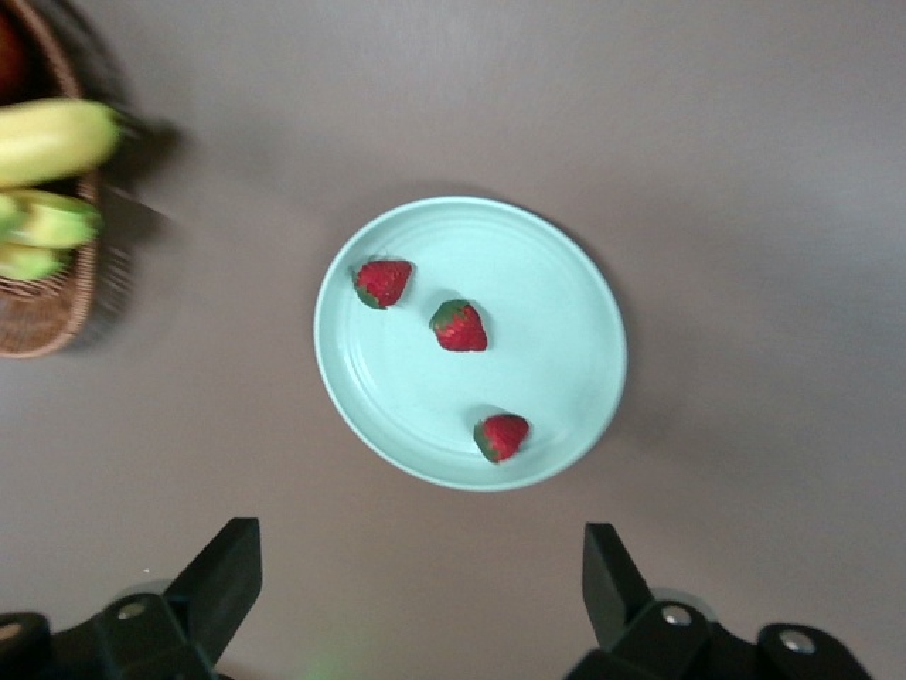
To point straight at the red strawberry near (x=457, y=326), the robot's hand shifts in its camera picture up.
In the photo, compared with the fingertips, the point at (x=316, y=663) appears lower.
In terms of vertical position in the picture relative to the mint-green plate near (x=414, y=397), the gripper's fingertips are further down.
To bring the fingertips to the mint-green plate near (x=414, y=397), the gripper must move 2.1 cm to the left, 0.6 cm up and 22.8 cm forward.
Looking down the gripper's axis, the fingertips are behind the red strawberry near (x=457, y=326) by 17.4 cm.
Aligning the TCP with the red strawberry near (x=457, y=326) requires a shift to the right.
